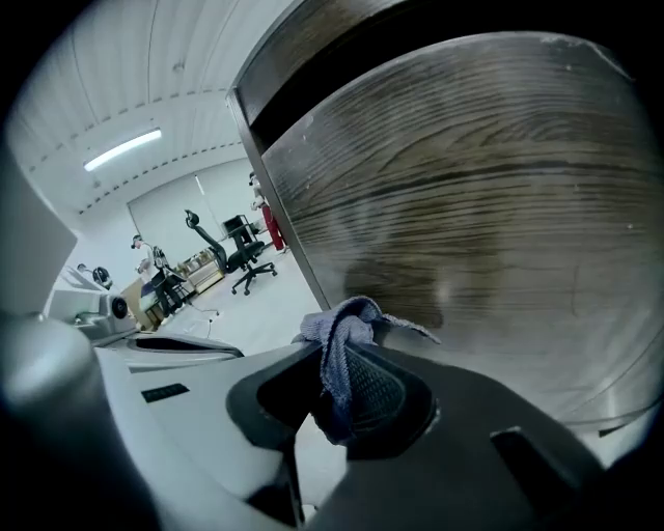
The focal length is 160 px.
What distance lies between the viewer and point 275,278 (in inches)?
70.48

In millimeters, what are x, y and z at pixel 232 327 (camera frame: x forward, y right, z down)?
(1144, -836, 544)

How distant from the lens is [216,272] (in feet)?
9.516

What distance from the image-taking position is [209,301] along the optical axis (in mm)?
1935

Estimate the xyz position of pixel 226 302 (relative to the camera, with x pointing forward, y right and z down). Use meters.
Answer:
(1.664, -1.273, 0.479)

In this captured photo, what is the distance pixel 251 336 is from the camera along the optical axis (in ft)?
3.180

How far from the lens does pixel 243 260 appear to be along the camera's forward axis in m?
1.624

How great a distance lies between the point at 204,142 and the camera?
233.5cm

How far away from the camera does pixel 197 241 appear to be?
2.882 metres

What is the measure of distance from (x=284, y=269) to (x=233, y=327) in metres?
0.977

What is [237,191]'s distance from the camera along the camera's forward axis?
3516 mm

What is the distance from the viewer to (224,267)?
160.7 cm

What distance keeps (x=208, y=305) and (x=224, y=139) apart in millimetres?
3634

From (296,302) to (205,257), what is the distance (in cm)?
320.2

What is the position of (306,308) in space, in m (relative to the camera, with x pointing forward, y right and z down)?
(1.078, -0.181, 0.324)

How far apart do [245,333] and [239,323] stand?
0.688 feet
